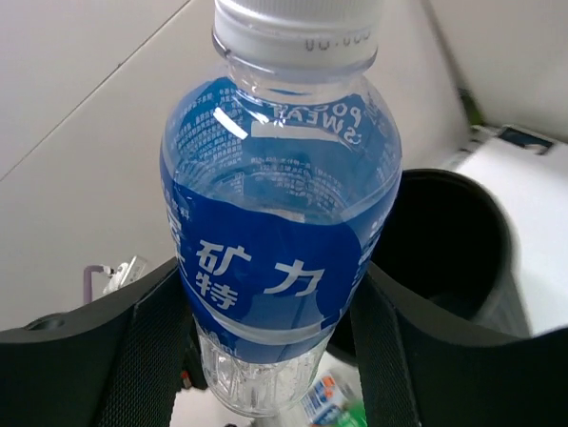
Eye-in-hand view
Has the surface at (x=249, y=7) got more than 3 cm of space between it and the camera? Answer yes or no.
yes
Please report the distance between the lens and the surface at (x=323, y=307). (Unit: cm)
~9.4 cm
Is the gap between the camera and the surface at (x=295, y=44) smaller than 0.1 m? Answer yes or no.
yes
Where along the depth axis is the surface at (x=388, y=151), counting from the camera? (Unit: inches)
~3.2 in
